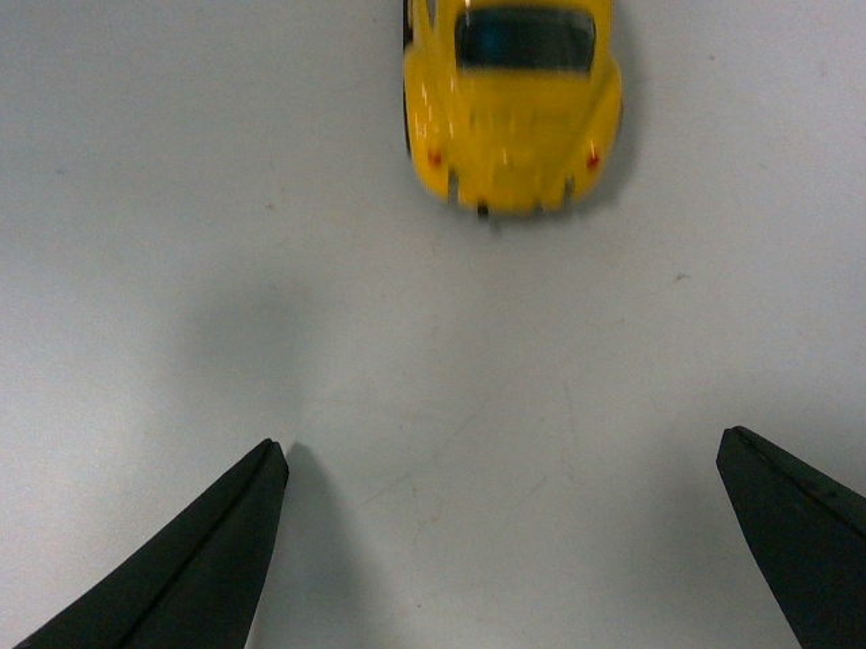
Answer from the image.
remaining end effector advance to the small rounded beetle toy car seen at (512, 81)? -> 4.0 cm
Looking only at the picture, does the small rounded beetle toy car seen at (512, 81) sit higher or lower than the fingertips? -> higher
